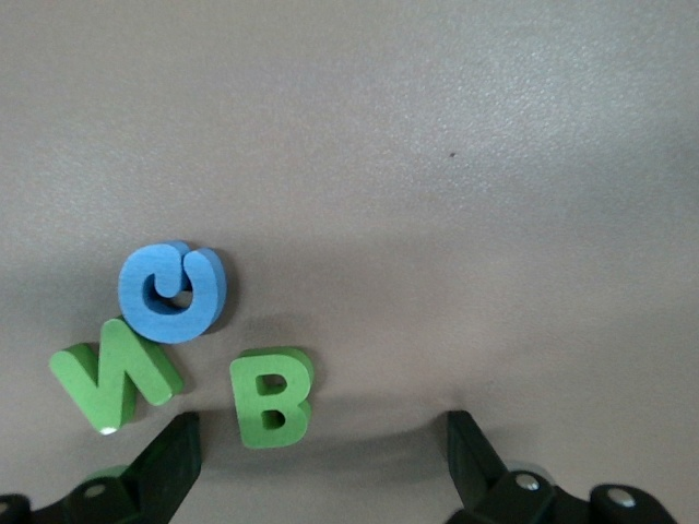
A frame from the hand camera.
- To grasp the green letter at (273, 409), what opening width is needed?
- The green letter at (273, 409) is roughly 23 millimeters across.
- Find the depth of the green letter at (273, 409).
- The photo places the green letter at (273, 409) at a depth of 141 millimeters.
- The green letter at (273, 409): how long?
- Tip to tip, the green letter at (273, 409) measures about 32 millimeters.
